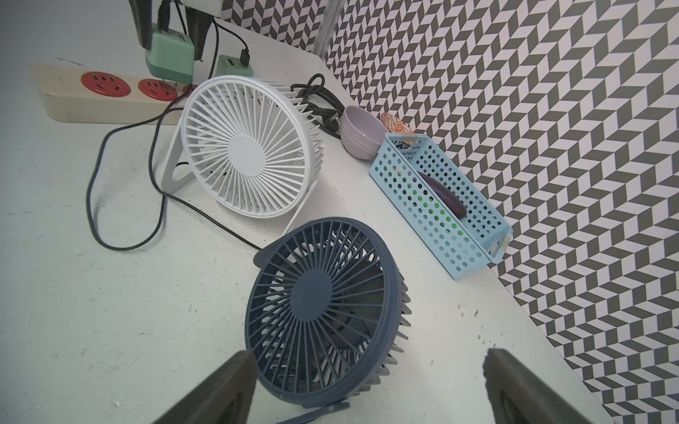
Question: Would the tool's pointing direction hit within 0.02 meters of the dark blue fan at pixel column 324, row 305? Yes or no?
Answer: No

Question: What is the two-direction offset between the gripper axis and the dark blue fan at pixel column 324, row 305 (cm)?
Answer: Left 2.6 centimeters; down 4.0 centimeters

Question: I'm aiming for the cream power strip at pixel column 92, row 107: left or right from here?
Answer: Left

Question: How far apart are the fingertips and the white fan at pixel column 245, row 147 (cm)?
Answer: 21.0 centimeters

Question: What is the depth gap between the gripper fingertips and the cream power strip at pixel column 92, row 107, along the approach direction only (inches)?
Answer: 8.4 inches

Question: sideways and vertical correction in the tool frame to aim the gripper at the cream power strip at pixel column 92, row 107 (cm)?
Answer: Left 28.6 centimeters; up 7.5 centimeters

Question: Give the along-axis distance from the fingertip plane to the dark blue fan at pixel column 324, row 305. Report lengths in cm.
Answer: 6.5 centimeters

